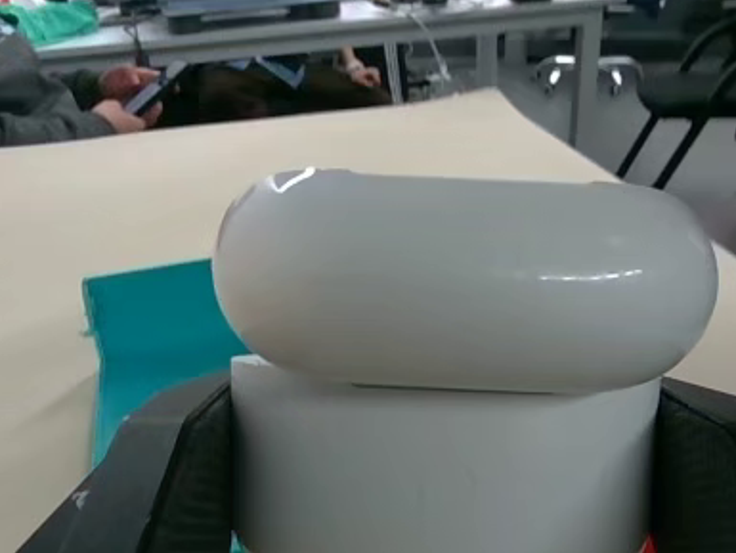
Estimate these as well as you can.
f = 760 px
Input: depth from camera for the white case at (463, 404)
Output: around 8.2 cm
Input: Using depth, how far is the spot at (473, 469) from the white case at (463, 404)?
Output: around 0.7 cm
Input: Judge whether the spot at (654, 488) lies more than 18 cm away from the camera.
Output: no
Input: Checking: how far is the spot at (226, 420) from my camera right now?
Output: around 8.9 cm
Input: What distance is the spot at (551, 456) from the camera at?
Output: around 8.2 cm
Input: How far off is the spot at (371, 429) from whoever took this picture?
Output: around 8.3 cm
